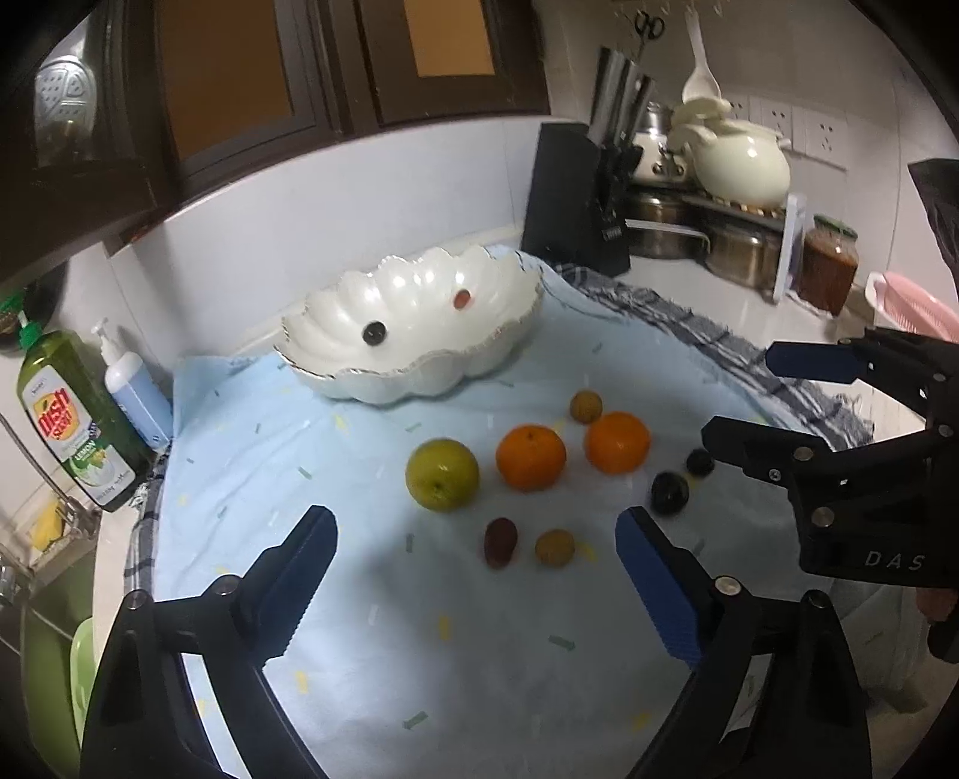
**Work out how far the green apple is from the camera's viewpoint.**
Roughly 0.221 m

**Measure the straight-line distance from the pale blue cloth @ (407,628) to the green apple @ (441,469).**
Roughly 0.098 m

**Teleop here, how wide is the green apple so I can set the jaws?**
Roughly 0.046 m

